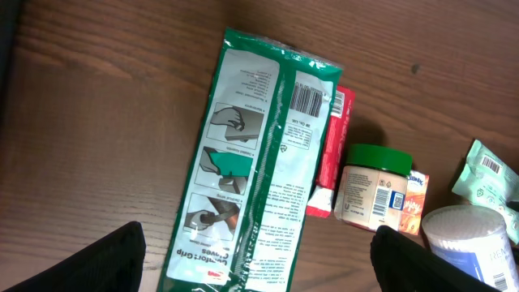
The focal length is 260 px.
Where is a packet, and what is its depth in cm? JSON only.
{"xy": [240, 220], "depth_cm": 26.5}
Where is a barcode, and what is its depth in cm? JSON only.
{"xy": [306, 96], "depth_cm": 29.0}
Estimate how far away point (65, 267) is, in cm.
6.2
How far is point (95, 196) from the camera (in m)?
0.249
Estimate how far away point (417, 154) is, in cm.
34.4
